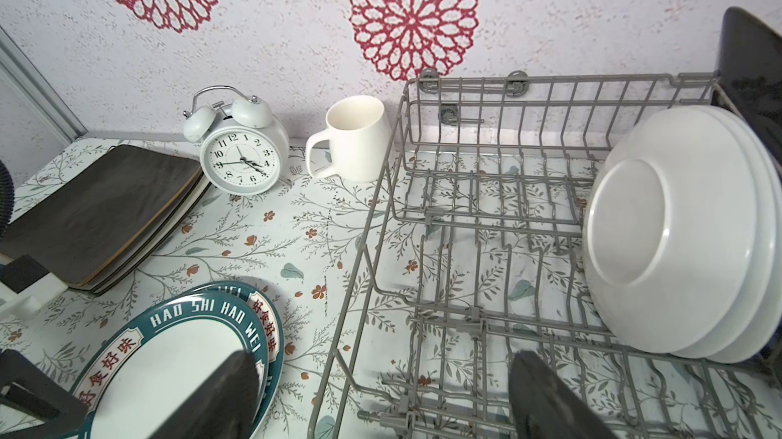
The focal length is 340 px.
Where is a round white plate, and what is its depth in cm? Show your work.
Location: (667, 275)
Edges: (642, 349), (697, 111)
Apparent span = √((697 − 642)² + (349 − 111)²) = 244 px
True span ≈ 16.9 cm
Depth = focal length × true span ÷ apparent span = 340 × 16.9 ÷ 244 = 23.5 cm
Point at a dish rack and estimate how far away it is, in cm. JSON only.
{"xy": [493, 162], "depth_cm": 48.2}
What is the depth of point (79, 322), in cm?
38.8
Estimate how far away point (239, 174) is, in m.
0.47
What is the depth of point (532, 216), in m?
0.41
